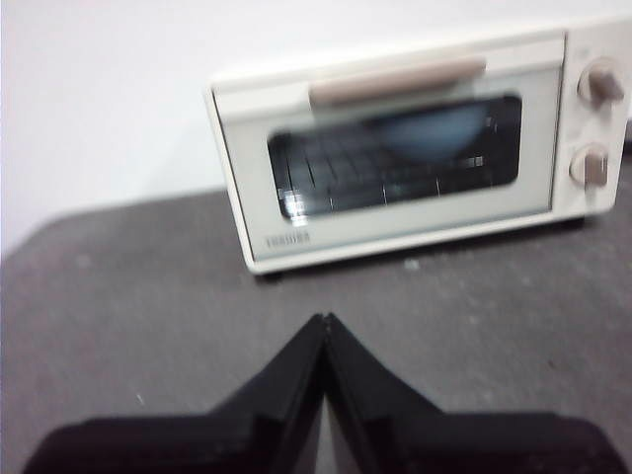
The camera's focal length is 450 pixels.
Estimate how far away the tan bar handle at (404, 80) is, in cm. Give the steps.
Physical size: about 13.6 cm
Edges: (310, 95), (485, 68)
Size in pixels = sqrt((485 - 310)^2 + (95 - 68)^2) = 177 px
Depth = focal length * physical size / size in pixels = 450 * 13.6 / 177 = 34.6 cm
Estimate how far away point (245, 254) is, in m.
0.417
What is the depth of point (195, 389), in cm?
33.3
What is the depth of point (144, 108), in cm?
67.5
